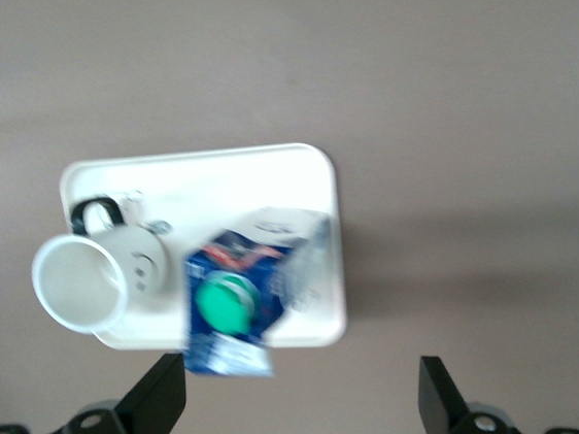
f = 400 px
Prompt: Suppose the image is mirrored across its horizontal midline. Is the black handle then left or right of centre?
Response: Left.

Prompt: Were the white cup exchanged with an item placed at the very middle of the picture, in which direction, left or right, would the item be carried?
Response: Left.

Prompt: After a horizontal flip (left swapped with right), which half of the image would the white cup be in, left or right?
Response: Right.

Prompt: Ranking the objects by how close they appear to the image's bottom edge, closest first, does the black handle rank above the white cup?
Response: No.

